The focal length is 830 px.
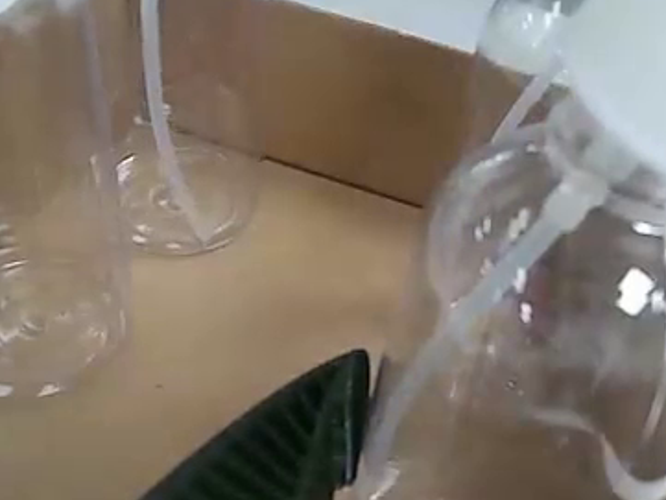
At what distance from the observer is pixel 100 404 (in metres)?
0.177

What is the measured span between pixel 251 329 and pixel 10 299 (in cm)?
5.1

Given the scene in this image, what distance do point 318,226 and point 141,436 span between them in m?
0.070

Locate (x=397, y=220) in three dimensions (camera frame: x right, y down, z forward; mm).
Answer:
(17, -8, 220)

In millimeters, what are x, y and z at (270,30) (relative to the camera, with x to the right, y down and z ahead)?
(-15, -55, 212)

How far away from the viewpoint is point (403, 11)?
290 millimetres

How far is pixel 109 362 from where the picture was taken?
0.184 metres

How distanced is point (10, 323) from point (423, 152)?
0.103 m

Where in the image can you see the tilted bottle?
(594,270)

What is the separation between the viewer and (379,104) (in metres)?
0.213

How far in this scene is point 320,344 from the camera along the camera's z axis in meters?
0.190

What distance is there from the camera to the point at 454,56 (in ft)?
0.651

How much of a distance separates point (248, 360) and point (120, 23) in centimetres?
9.3

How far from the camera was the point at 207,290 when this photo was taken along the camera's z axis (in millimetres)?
199

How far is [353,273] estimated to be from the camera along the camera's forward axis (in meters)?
0.205
